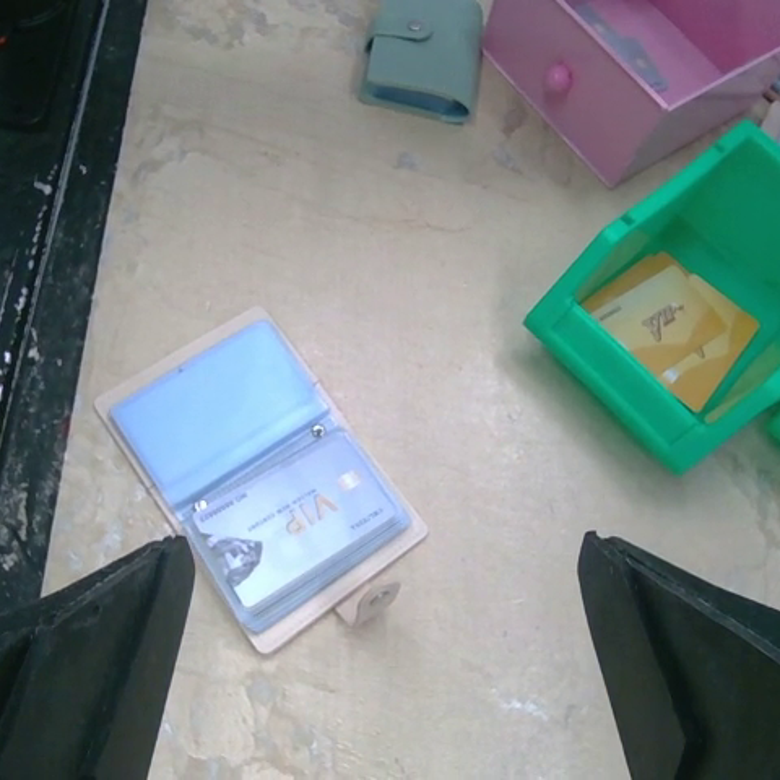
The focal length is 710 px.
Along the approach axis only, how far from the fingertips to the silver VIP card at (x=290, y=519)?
around 13.4 cm
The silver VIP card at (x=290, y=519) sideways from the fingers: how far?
left by 4.8 cm
